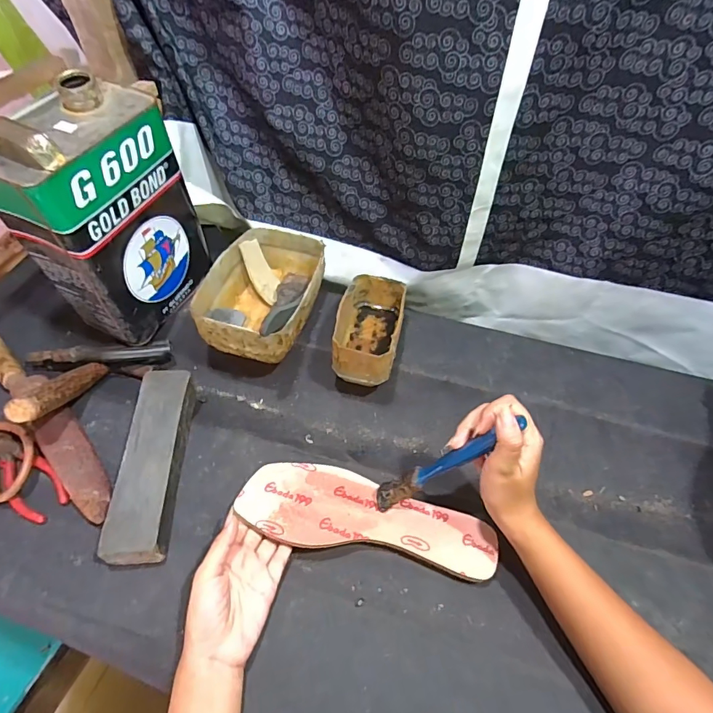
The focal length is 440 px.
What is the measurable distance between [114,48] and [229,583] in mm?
698

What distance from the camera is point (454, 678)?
36.2cm

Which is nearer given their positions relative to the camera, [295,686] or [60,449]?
[295,686]

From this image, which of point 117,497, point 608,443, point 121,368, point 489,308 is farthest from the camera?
point 489,308

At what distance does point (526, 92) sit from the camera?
0.51m

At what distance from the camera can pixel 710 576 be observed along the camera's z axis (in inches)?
16.18

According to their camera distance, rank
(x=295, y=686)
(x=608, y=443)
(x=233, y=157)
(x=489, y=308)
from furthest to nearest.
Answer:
(x=489, y=308) → (x=233, y=157) → (x=608, y=443) → (x=295, y=686)

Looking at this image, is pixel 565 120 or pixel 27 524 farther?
pixel 565 120

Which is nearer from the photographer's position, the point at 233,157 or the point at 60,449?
the point at 60,449

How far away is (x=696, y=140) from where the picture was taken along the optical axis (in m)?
0.53

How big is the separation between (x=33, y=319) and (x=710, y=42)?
85.4 cm

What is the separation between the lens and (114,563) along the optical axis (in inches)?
15.37

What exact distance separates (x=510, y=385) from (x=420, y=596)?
261mm

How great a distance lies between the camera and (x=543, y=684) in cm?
35.8

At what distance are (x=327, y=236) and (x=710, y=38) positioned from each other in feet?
1.74

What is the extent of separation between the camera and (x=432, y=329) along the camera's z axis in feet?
1.92

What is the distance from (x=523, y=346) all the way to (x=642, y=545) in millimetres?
247

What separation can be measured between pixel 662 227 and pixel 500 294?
0.811ft

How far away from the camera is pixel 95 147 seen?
40.1 centimetres

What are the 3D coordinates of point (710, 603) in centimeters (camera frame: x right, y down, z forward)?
(31.9, 22.2, 39.6)

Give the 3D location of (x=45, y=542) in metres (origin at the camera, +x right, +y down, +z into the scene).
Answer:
(-0.292, 0.175, 0.414)

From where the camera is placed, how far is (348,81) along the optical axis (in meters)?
0.58

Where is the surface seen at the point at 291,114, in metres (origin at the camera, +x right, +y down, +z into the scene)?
(-0.094, -0.350, 0.636)
